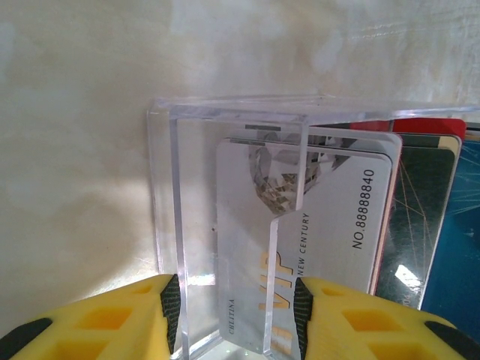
* **distance from fingertips to the blue card:** 8.3 cm
